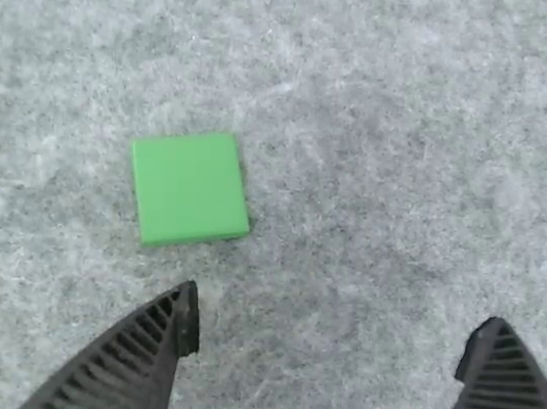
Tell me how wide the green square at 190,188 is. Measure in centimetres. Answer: Probably around 3.7 cm.
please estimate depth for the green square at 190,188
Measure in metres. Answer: About 0.156 m.
